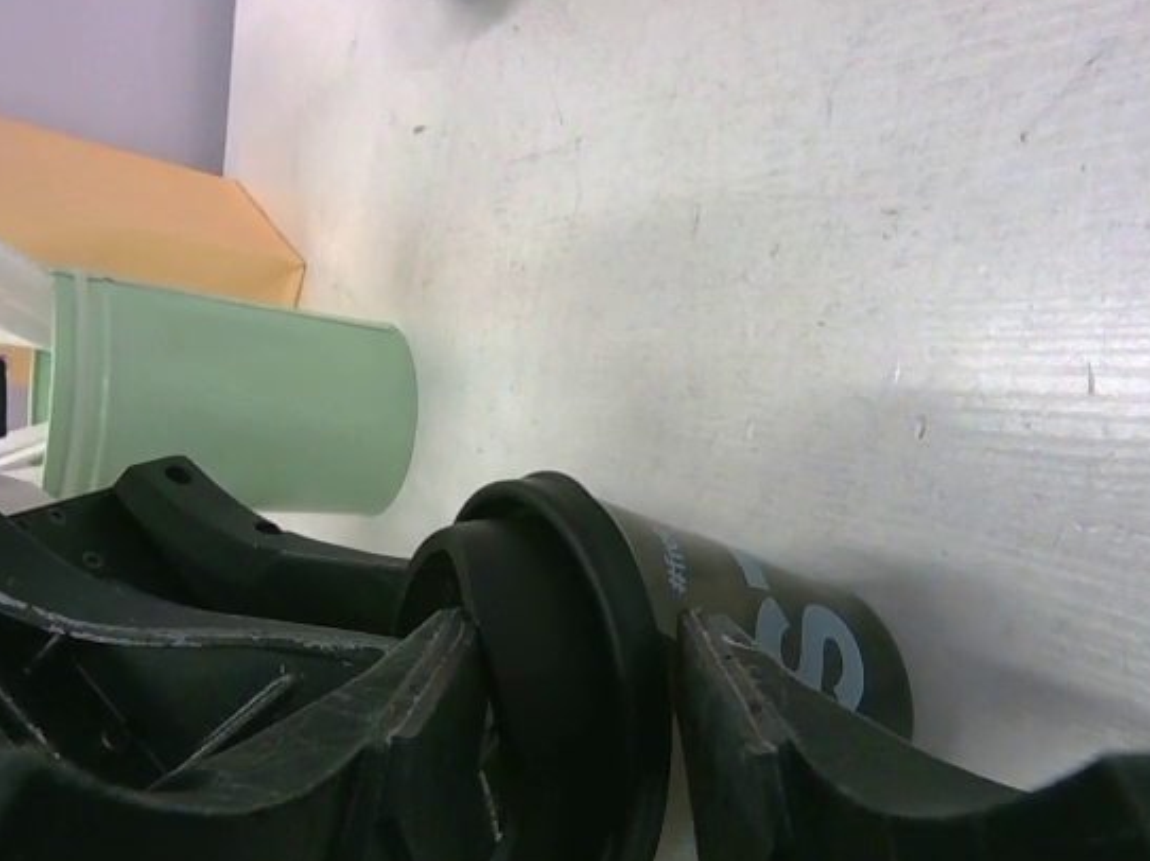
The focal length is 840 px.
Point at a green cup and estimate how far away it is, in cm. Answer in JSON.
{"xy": [291, 403], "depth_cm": 38.1}
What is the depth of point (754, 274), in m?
0.246
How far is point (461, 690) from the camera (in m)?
0.125
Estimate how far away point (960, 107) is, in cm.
19.7
